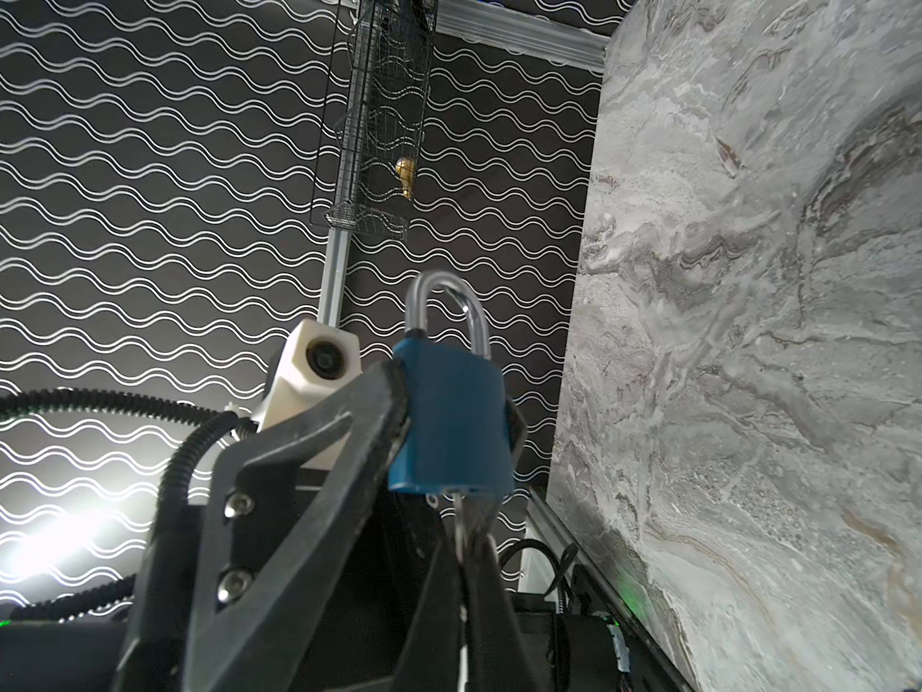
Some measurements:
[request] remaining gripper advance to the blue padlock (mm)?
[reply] About 9 mm.
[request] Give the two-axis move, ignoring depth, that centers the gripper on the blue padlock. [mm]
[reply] Left by 1 mm / up by 22 mm.
